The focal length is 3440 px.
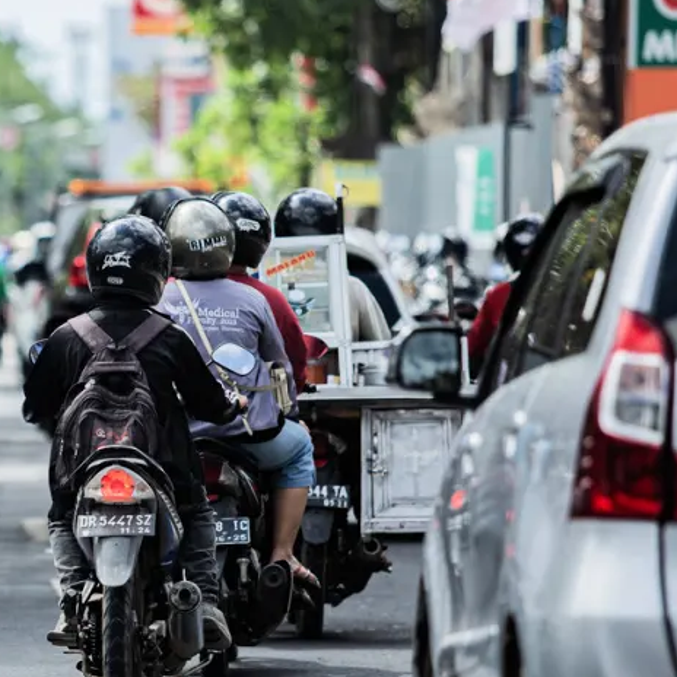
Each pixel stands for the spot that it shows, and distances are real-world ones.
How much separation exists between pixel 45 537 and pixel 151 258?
26.2 feet

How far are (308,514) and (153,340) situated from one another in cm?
252

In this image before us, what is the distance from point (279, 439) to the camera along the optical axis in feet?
40.3

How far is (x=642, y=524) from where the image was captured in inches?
238

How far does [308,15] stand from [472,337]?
116 ft

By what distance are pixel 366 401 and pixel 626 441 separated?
7435 mm

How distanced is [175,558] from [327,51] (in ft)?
135

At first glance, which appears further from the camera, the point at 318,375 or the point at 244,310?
the point at 318,375

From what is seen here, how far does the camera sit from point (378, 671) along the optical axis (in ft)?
41.6

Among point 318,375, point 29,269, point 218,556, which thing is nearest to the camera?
point 218,556

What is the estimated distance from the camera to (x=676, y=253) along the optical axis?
20.4ft

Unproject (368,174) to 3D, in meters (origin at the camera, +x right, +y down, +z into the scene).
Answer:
(0.42, -2.30, 48.22)

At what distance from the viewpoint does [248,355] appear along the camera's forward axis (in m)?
11.9

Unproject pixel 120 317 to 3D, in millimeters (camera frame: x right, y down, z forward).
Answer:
(-699, -68, 10999)

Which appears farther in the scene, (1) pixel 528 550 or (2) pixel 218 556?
(2) pixel 218 556

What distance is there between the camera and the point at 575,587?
610 cm

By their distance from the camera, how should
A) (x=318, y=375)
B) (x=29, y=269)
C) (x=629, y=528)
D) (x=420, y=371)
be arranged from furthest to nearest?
(x=29, y=269)
(x=318, y=375)
(x=420, y=371)
(x=629, y=528)

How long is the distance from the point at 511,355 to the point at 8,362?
45064 millimetres

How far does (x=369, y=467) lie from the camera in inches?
529

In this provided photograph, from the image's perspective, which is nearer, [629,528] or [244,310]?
[629,528]

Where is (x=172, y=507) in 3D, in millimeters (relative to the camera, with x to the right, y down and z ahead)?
(-522, 531, 10826)

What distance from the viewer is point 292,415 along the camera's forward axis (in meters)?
12.7

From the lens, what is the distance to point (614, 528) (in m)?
6.07
